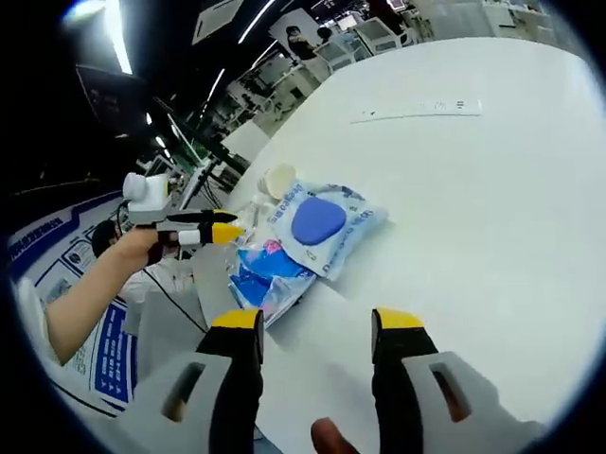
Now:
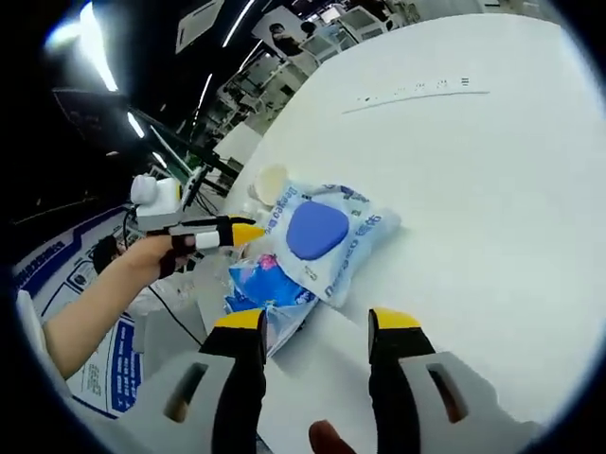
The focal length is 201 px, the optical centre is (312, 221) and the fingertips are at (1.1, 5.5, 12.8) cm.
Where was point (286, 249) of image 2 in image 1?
[290, 235]
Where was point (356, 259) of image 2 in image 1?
[351, 242]
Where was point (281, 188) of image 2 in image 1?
[289, 185]
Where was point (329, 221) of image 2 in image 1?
[329, 214]
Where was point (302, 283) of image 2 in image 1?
[303, 262]
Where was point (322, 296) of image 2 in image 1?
[320, 272]
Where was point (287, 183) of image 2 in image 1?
[294, 180]
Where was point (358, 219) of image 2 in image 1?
[354, 213]
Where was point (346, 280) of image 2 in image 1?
[340, 258]
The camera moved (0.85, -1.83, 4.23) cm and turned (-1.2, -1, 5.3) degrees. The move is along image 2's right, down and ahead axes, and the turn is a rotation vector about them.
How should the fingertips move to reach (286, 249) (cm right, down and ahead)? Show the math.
Match in image 1: (290, 235)
Lens distortion: small
Corrected for the turn = (290, 235) rotated by (1.2, 1, -5.3) degrees = (295, 233)
Shift in y = 233 - 249 = -16 px
Pixels from centre = 233 - 221 = 12 px
Depth = (focal length * move down - pixels from centre * move ahead) / shift = (201 * (-1.83) - 12 * 4.23) / (-16) = (-367.83 - 50.76) / (-16) = -418.59 / (-16) = 26.2 cm
Right of the camera = (x - centre x) * depth / focal length = (286 - 312) * 26.2 / 201 = -3.4 cm
Down from the camera = (y - centre y) * depth / focal length = (249 - 221) * 26.2 / 201 = 3.6 cm
From the fingertips = (right, down, depth) - fingertips = (-3.4, 3.6, 26.2) - (1.1, 5.5, 12.8) = (-4.5, -1.9, 13.4) cm
Would the fingertips close on that exact spot? no
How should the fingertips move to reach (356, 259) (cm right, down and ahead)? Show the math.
Match in image 1: (351, 242)
Lens distortion: small
Corrected for the turn = (351, 242) rotated by (1.2, 1, -5.3) degrees = (356, 234)
Shift in y = 234 - 259 = -25 px
Pixels from centre = 234 - 221 = 13 px
Depth = (focal length * move down - pixels from centre * move ahead) / shift = (201 * (-1.83) - 13 * 4.23) / (-25) = (-367.83 - 54.99) / (-25) = -422.82 / (-25) = 16.9 cm
Right of the camera = (x - centre x) * depth / focal length = (356 - 312) * 16.9 / 201 = 3.7 cm
Down from the camera = (y - centre y) * depth / focal length = (259 - 221) * 16.9 / 201 = 3.2 cm
From the fingertips = (right, down, depth) - fingertips = (3.7, 3.2, 16.9) - (1.1, 5.5, 12.8) = (2.6, -2.3, 4.1) cm
Would the fingertips close on that exact spot? no
